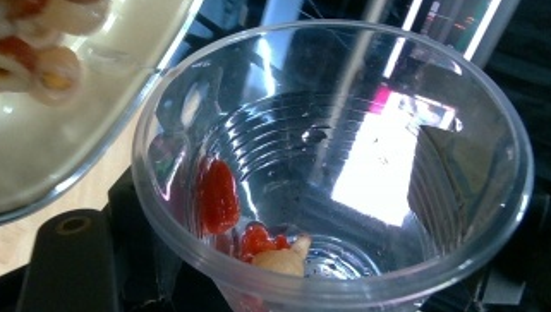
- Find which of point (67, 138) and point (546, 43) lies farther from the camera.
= point (546, 43)
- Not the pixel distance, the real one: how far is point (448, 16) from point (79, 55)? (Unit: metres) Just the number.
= 1.615
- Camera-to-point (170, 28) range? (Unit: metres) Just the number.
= 0.144
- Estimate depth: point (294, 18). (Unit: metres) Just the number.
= 1.704
